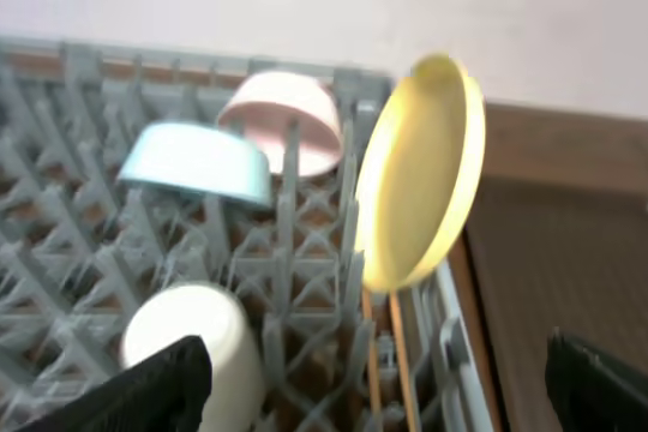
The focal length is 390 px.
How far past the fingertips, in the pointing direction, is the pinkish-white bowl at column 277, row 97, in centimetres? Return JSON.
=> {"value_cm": 26.2}
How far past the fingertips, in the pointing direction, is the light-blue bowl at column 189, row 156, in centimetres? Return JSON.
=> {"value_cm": 19.2}
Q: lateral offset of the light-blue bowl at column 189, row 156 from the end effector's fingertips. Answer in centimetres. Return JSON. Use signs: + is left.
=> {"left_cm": 13.1}
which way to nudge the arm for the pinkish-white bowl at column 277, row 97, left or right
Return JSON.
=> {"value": "left"}
